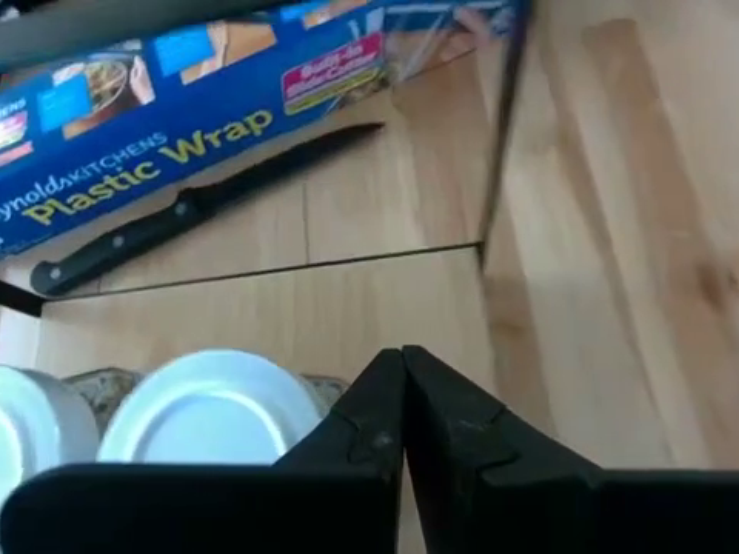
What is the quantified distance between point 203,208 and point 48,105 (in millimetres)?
91

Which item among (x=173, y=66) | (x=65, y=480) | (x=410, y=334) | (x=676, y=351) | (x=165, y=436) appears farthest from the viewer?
(x=173, y=66)

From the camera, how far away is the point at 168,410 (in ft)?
0.308

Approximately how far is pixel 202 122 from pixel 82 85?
6.2 cm

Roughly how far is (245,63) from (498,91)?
136 mm

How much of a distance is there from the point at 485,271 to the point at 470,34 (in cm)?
13.7

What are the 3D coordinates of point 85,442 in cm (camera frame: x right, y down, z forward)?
(-5.6, 3.3, 9.6)

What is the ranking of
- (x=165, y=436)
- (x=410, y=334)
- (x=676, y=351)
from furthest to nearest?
1. (x=676, y=351)
2. (x=410, y=334)
3. (x=165, y=436)

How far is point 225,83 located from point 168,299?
110 millimetres

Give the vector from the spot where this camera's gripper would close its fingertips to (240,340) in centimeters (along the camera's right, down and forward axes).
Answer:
(-6.1, 0.7, 9.9)

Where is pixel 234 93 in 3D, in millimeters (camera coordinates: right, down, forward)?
(-68, -93, 251)

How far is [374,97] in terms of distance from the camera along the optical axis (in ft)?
0.939

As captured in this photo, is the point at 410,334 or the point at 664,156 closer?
the point at 410,334

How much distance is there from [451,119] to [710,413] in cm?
18.6

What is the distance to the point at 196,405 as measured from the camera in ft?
0.311

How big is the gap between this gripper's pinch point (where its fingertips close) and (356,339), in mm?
92

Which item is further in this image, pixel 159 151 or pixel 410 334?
pixel 159 151

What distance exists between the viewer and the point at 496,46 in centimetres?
28.6

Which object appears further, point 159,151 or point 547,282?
point 159,151

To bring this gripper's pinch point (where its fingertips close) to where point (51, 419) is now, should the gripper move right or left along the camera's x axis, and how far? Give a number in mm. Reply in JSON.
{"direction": "left", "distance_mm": 68}

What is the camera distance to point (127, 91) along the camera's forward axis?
0.243m

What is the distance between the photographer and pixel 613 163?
253 millimetres

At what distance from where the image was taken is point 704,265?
0.231 meters

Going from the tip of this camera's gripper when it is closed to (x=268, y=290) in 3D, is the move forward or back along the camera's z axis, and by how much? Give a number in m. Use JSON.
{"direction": "forward", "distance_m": 0.104}

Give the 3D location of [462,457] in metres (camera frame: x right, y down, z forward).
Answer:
(0.012, 0.023, 0.064)

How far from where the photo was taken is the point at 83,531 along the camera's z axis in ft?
0.115

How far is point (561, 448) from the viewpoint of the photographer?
0.063 m
